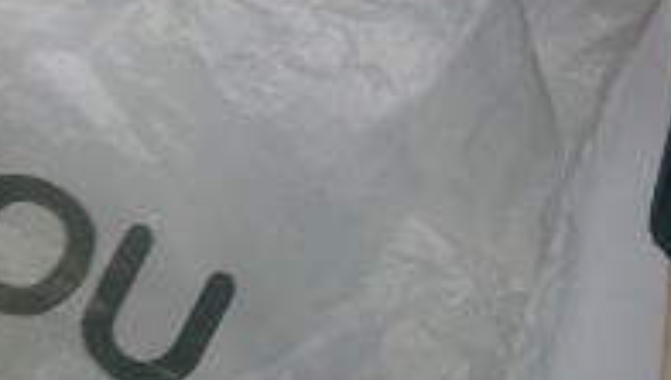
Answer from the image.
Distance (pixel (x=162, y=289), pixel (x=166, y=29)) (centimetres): 7.9
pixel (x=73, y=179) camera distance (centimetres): 18.7
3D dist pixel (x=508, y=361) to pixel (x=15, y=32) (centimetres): 15.8
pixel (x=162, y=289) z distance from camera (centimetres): 17.7
